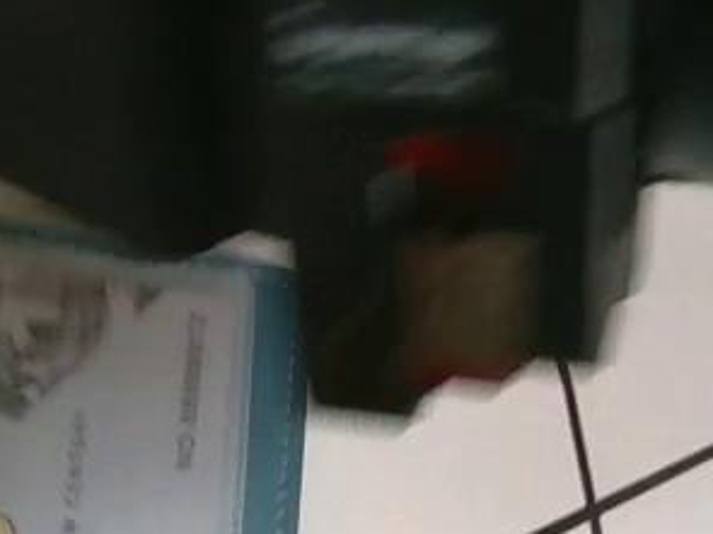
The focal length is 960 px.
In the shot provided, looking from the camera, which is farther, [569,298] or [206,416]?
[206,416]

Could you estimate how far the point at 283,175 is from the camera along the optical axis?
60 mm

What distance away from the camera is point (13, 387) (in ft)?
0.52

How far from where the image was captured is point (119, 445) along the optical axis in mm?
166

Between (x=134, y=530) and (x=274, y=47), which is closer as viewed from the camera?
(x=274, y=47)

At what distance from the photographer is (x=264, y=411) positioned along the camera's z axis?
182 millimetres

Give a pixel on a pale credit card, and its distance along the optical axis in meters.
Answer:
(27, 508), 0.156 meters

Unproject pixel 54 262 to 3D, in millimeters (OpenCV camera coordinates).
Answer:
(-50, 0, 165)

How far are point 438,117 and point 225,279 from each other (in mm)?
133

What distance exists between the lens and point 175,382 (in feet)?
0.57

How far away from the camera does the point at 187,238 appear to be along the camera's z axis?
72 millimetres

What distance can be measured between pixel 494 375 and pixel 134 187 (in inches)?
1.10

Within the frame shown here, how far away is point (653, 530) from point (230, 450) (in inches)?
5.04

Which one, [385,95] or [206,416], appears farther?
[206,416]

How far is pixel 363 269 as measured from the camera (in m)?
0.06

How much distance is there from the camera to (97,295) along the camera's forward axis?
0.553 feet

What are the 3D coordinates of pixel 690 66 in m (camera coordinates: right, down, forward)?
(0.023, -0.014, 0.067)
